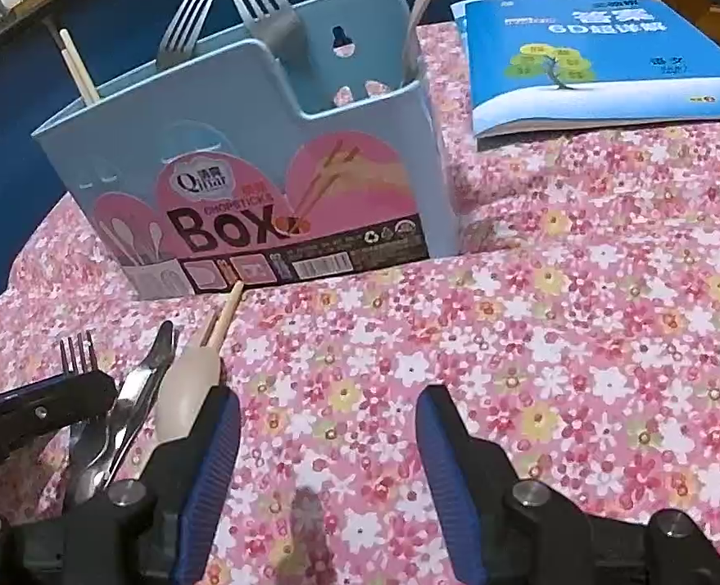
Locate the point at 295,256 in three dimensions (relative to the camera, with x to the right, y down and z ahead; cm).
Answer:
(-2.9, -1.6, 22.5)

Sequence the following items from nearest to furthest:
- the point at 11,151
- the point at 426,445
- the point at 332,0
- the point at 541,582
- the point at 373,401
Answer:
1. the point at 541,582
2. the point at 426,445
3. the point at 373,401
4. the point at 332,0
5. the point at 11,151

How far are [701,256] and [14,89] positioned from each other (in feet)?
2.33

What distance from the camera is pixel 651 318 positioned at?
0.517ft

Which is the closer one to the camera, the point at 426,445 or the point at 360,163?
the point at 426,445

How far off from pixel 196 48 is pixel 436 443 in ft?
0.72

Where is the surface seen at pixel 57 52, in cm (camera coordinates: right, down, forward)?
(-39.7, -31.8, 52.2)

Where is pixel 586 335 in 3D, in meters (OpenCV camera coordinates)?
(0.079, 0.016, 0.164)

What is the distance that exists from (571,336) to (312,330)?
0.10 meters

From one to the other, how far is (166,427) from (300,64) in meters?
0.17

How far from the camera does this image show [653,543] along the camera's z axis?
6.6cm

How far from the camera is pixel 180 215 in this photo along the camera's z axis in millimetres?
216

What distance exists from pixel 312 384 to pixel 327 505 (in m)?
0.05

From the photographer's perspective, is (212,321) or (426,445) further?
(212,321)

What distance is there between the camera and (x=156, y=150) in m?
0.20

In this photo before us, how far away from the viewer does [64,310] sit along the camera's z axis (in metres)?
0.29

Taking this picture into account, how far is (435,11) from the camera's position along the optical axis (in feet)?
3.40

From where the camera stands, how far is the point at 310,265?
8.96 inches

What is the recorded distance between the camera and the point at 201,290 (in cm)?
25.3

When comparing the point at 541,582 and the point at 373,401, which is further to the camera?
the point at 373,401

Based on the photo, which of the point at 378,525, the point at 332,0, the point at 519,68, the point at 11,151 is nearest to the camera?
the point at 378,525

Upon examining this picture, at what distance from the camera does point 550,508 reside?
0.246 feet

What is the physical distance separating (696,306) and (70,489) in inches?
10.22
